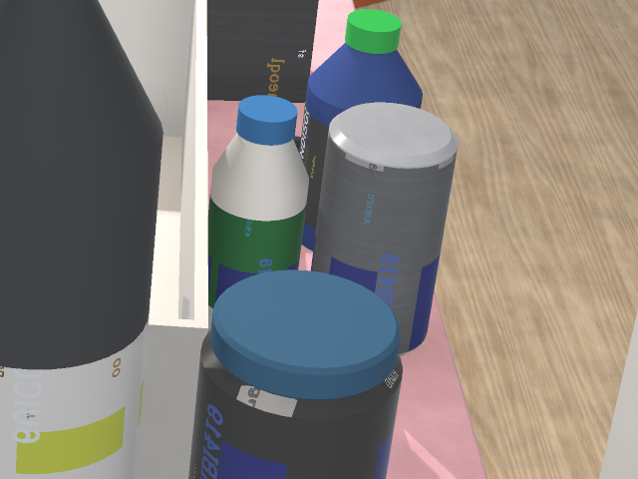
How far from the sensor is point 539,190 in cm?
254.4

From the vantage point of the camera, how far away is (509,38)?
2957mm

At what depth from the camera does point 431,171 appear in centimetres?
96.6

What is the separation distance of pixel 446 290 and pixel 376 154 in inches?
53.09

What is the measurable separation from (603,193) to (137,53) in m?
1.463

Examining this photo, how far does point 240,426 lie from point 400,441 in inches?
8.80

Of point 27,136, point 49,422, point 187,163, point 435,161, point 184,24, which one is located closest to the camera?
point 27,136

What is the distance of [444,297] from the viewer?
228.5 centimetres

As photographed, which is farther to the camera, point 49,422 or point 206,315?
point 206,315

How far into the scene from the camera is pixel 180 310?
3.267 ft

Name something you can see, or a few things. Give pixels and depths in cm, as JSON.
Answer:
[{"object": "can", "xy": [387, 207], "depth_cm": 97.0}, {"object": "jar", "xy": [297, 381], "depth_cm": 73.6}]

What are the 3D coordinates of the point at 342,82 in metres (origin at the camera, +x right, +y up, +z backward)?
(0.013, 0.086, -1.065)

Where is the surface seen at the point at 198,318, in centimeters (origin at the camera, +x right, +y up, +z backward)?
(-5.0, -3.3, -81.6)

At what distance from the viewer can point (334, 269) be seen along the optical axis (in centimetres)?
99.9

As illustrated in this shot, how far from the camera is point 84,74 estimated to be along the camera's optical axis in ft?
2.212

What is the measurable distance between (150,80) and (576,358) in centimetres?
111.5

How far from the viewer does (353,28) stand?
105.9 cm
